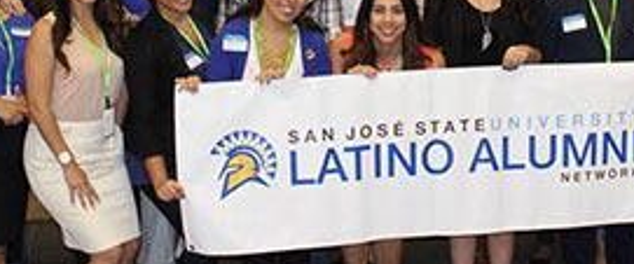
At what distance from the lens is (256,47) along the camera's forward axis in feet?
13.7

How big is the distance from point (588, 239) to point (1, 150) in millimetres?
2103

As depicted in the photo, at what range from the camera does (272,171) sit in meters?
4.15

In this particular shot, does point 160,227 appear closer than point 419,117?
No

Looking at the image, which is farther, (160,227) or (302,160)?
(160,227)

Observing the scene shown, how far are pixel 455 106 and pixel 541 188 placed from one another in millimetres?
436

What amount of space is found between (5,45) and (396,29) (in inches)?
51.1

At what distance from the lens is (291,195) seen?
13.7 ft

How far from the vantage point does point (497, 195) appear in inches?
170

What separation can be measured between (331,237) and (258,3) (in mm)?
833

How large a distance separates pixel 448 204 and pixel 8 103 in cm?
152

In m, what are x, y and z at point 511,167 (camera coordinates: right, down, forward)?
(0.68, 0.12, 4.31)

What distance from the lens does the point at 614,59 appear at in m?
4.39

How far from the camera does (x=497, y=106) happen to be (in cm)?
426

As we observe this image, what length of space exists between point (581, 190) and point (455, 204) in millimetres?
456

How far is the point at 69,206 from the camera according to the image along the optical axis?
13.2 feet

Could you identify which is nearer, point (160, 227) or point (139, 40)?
point (139, 40)

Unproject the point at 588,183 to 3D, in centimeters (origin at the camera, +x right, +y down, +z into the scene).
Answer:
(96, 18, 437)

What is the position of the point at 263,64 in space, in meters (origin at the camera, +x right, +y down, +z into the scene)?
(-0.18, -0.23, 4.17)

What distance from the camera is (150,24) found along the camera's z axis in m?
4.09

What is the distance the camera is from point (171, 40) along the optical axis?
4.09m
